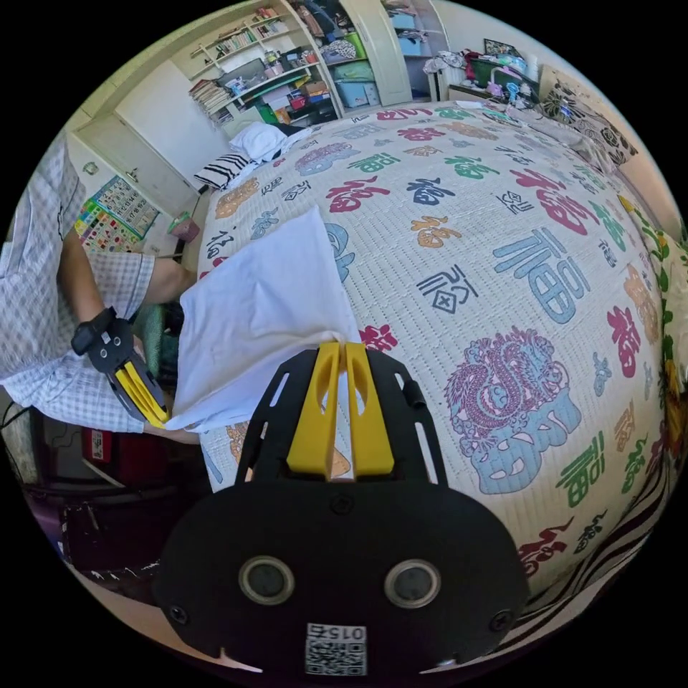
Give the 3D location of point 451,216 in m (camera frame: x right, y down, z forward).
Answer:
(0.177, -0.219, 0.263)

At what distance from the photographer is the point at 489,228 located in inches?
9.41

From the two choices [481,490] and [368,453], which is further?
[481,490]

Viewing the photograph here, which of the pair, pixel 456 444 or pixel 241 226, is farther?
pixel 241 226

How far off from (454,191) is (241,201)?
603mm

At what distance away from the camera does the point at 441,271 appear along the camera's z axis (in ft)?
0.810

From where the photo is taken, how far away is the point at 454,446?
196 millimetres

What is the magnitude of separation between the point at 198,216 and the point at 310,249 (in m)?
2.861

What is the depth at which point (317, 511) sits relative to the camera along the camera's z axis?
0.138ft

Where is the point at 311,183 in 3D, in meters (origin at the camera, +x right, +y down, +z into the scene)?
(-0.082, -0.403, 0.389)

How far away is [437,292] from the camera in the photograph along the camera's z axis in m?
0.242

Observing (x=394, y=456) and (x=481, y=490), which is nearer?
(x=394, y=456)

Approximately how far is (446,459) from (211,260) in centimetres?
64.5

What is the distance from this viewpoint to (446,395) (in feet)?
0.694

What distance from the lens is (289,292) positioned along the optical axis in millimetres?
303

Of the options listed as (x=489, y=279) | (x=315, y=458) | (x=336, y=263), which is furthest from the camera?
(x=336, y=263)

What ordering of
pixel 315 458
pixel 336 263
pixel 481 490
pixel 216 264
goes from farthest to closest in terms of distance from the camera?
pixel 216 264 > pixel 336 263 > pixel 481 490 > pixel 315 458

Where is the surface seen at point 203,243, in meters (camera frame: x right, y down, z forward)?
(-0.439, -0.326, 0.478)

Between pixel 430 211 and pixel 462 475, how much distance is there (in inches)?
15.39

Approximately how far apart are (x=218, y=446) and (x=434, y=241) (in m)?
0.486

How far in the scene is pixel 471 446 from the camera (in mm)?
190

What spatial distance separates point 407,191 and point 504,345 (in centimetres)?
31.5

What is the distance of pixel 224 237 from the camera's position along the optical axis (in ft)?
1.457
